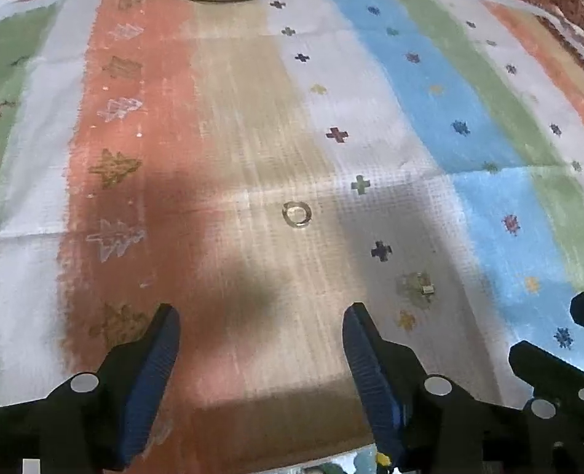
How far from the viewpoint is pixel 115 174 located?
275 mm

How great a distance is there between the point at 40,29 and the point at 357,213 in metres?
0.456

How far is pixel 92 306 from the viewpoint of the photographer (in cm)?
22.4

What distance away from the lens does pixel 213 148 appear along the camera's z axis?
0.301 m

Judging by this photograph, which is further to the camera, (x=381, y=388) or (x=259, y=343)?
(x=259, y=343)

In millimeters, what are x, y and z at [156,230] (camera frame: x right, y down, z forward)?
(-97, -4, 259)

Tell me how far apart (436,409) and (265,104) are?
0.310 meters

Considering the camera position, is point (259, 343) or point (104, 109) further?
point (104, 109)

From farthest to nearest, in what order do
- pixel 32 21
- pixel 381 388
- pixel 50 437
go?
1. pixel 32 21
2. pixel 381 388
3. pixel 50 437

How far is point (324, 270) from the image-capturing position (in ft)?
0.873

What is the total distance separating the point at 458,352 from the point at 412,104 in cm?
24.9

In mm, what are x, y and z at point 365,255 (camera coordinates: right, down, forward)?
(54, 14, 276)

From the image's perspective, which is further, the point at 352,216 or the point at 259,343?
the point at 352,216

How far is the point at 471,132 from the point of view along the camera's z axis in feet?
1.172

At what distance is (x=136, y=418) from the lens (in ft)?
0.248

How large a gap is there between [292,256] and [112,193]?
0.477 ft

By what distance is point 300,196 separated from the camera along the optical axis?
0.951 feet

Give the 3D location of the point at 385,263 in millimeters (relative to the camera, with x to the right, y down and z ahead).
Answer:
(69, 20, 275)

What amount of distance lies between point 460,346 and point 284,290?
0.136 meters

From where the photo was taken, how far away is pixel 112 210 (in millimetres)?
260

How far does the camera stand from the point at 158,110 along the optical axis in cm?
31.2

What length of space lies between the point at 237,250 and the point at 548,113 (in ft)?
1.512

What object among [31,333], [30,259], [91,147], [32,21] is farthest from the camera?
[32,21]
